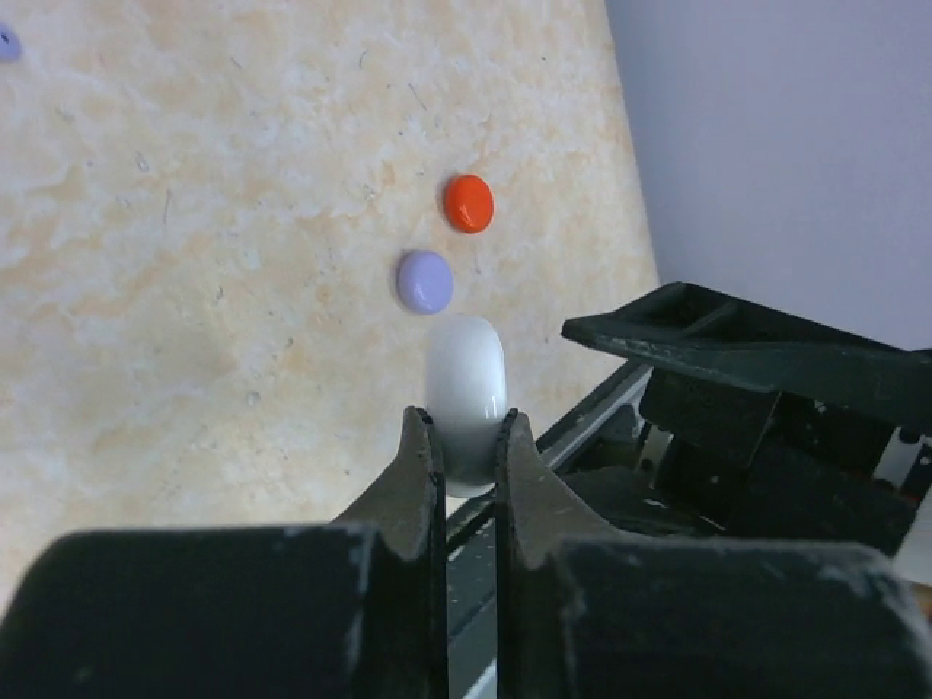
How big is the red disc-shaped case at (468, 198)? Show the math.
True size: about 4.9 cm
Edge pixels: (468, 174), (468, 233)
Size in pixels = 233 - 174 = 59 px
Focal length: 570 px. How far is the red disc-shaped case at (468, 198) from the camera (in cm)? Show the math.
Depth = focal length * true size / size in pixels = 570 * 4.9 / 59 = 47.3 cm
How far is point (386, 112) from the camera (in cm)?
43.3
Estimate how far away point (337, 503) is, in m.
0.397
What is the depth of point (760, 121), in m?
0.680
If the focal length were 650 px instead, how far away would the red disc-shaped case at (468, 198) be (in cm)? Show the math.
Depth = focal length * true size / size in pixels = 650 * 4.9 / 59 = 54.0 cm
